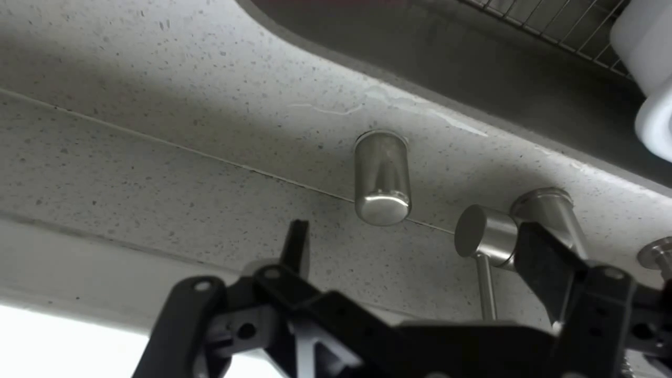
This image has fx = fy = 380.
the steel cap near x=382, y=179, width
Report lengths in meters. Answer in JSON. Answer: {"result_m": 0.040}
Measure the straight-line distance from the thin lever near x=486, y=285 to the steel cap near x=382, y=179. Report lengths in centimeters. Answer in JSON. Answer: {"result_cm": 11.0}
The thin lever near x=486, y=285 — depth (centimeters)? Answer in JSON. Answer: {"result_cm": 28.3}
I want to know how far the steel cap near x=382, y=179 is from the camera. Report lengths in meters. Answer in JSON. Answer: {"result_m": 0.277}
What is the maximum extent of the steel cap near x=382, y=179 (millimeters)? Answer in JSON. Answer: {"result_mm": 76}
